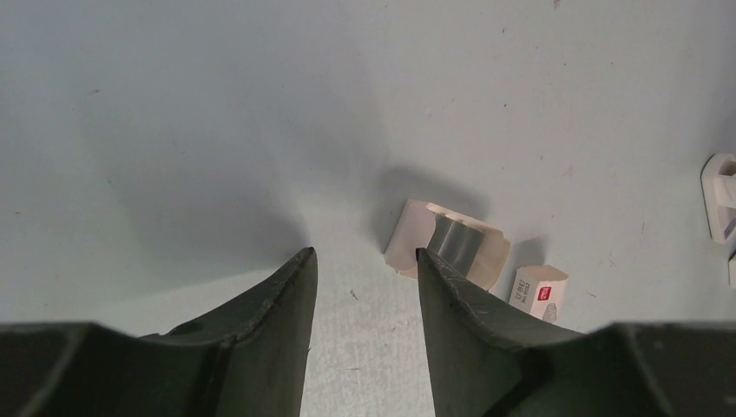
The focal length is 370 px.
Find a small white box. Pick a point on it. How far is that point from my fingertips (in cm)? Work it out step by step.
Where the fingertips would meet: at (366, 254), depth ≈ 14.9 cm
Small white box: at (537, 293), depth ≈ 20.7 cm
Ahead = object depth - fingertip depth = 20.7 - 14.9 = 5.8 cm
Right of the fingertips ≈ 9.5 cm
Down from the fingertips ≈ 2.9 cm
Straight-line distance = √(ahead² + right² + down²) = √(5.8² + 9.5² + 2.9²) = 11.5 cm
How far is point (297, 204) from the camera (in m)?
0.144
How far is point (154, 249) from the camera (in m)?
0.124
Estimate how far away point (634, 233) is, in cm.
27.8
